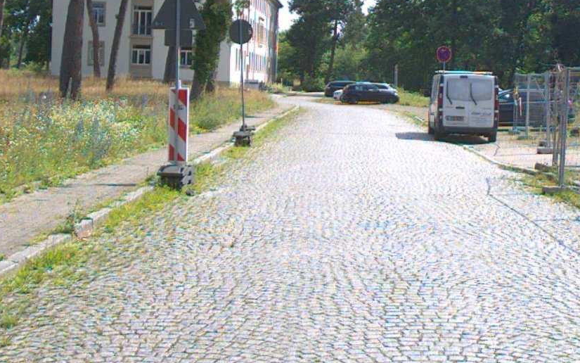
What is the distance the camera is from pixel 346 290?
27.4 ft

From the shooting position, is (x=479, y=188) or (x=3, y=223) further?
(x=479, y=188)

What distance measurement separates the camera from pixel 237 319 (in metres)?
7.39

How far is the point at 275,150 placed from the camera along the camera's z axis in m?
25.8

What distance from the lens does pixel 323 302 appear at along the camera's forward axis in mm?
8049

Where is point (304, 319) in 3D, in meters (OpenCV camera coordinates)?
(0.10, 0.86, 7.59)

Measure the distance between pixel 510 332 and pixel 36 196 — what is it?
336 inches

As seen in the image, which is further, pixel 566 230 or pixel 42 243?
pixel 566 230

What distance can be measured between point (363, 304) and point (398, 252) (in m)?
2.73

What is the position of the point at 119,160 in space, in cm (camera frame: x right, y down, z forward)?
(-296, -36, 2010)

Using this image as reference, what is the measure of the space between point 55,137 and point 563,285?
11254 mm

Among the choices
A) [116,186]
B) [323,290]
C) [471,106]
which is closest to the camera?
[323,290]

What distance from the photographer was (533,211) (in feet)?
47.8

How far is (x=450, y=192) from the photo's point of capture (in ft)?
55.1

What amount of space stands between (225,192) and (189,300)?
8160 millimetres

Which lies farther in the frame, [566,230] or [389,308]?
[566,230]

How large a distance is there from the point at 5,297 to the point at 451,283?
10.8 feet

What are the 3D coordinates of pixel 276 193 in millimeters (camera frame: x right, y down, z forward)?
(-184, 152, 16176)

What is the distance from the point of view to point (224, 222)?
12.5 meters

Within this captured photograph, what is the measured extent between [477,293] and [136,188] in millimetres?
7982

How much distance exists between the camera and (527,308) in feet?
25.8

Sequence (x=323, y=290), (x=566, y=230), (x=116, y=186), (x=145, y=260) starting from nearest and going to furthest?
(x=323, y=290) → (x=145, y=260) → (x=566, y=230) → (x=116, y=186)

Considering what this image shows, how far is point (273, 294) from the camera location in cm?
833
